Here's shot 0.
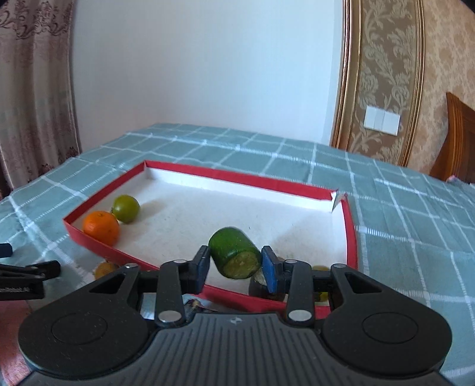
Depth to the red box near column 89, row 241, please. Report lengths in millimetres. 196 mm.
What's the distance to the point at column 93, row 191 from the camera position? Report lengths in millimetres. 331 mm.
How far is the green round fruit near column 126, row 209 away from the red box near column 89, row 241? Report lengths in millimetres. 67 mm.
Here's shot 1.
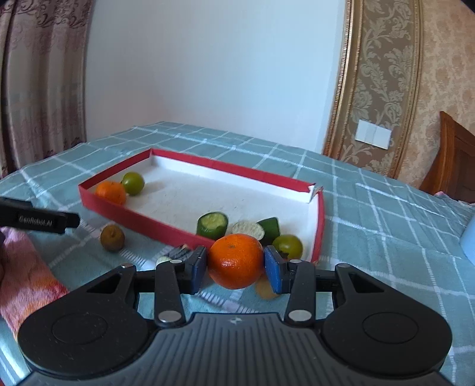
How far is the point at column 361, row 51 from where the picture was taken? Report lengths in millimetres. 638 mm.
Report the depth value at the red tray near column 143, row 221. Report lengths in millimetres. 229 mm.
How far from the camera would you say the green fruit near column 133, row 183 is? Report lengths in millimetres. 301 mm.
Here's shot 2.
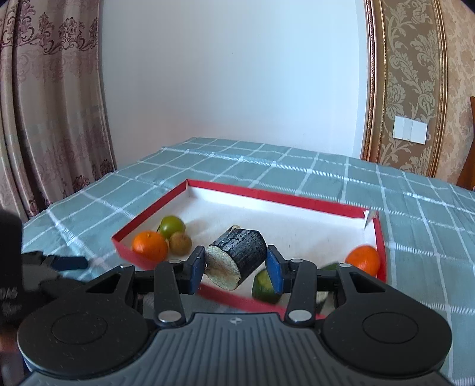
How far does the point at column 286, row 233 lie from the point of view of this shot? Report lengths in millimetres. 308 mm.
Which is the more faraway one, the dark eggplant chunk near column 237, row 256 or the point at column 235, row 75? The point at column 235, row 75.
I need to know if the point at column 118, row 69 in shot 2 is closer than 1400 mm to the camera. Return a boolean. True
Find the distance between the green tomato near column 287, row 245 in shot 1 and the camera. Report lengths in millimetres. 221 mm.
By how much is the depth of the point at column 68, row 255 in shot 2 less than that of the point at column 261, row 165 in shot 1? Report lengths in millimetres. 237 mm.
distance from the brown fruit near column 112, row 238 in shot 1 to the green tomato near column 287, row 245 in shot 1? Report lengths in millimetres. 183 mm.
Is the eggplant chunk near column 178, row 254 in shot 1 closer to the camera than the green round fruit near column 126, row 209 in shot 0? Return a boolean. True
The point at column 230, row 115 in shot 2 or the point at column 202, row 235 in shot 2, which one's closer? The point at column 202, row 235 in shot 2.
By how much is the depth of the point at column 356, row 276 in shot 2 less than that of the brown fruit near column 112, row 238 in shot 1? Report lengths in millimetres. 129 mm.
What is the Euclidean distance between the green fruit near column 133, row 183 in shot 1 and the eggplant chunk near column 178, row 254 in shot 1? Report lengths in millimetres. 169 mm.
